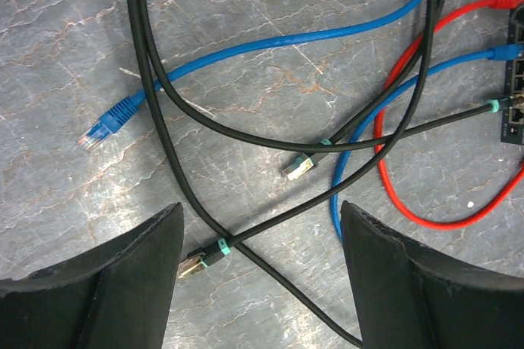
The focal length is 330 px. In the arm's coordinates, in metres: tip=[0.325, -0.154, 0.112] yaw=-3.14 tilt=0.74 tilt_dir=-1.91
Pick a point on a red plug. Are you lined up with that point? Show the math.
Red plug: at (509, 2)
Where the gripper would land if lowered vertically: (223, 169)
Gap right in the image ≈ 0.242 m
Gap up in the image ≈ 0.134 m
Image right, in the arm's axes = (cos(yaw), sin(yaw)) = (cos(-3.14), sin(-3.14)) = (-1.000, -0.002)
Image up, in the arm's axes = (-sin(yaw), cos(yaw)) = (0.002, -1.000)
Move = gap right × image right + gap up × image up = 0.242 × (-1.000, -0.002) + 0.134 × (0.002, -1.000) = (-0.242, -0.134) m
Target = tip + move = (0.325, -0.154) + (-0.242, -0.134) = (0.083, -0.288) m
Length of the move = √((-0.242)² + (-0.134)²) = 0.277 m
Lined up (within 0.02 m)? 0.277 ≥ 0.02, so no
